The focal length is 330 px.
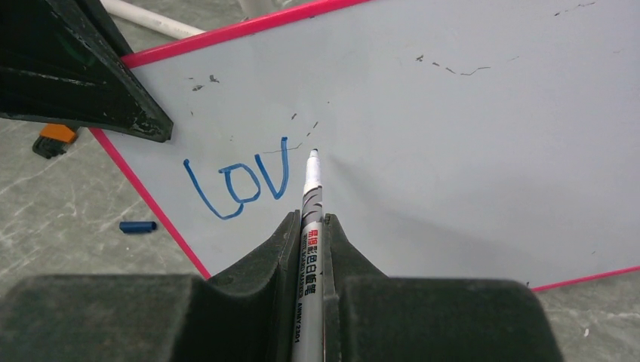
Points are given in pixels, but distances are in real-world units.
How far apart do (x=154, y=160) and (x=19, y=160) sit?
16.03 inches

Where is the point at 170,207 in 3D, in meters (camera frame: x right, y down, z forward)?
(-0.106, 0.019, 0.222)

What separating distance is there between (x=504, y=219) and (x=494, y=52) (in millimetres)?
138

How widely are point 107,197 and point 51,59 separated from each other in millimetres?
325

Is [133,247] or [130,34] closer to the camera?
[133,247]

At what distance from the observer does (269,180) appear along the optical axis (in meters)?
0.22

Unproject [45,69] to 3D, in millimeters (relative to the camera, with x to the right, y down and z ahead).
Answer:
(-128, -50, 148)

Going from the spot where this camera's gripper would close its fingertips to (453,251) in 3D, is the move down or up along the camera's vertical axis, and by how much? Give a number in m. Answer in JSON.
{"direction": "down", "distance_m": 0.042}

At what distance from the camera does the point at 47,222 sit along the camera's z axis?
1.354 feet

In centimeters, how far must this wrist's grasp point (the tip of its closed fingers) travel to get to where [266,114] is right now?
7.5

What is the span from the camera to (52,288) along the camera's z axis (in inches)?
1.31

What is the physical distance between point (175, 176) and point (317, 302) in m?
0.15

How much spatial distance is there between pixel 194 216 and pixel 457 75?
0.19m

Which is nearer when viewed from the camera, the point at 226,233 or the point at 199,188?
the point at 199,188

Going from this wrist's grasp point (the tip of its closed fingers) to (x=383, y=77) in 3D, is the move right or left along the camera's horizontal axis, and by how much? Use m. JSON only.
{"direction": "right", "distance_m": 0.038}

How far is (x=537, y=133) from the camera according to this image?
214 mm

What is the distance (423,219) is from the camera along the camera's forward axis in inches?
9.88

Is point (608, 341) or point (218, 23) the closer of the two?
point (608, 341)

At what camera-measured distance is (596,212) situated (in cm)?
26.5

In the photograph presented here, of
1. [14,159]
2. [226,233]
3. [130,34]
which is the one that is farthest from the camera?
[130,34]

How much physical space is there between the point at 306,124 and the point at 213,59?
6.1cm

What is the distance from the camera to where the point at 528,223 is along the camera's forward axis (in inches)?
10.42

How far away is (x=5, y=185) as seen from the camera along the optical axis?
43.6 centimetres

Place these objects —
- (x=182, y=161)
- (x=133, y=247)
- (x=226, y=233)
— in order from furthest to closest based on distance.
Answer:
(x=133, y=247), (x=226, y=233), (x=182, y=161)

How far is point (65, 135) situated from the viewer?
0.45 meters

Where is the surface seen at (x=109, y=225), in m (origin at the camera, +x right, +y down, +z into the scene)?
(-0.271, 0.058, 0.405)

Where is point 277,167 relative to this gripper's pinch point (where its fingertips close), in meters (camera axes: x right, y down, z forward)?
(-0.026, -0.027, 0.063)
